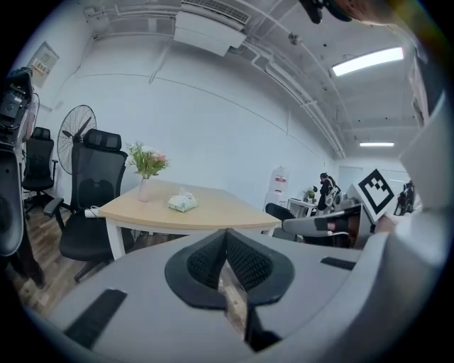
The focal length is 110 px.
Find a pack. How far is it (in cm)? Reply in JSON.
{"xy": [182, 203], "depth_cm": 51.6}
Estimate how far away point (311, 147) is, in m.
2.661
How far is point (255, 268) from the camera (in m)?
0.061
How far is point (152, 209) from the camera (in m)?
0.458
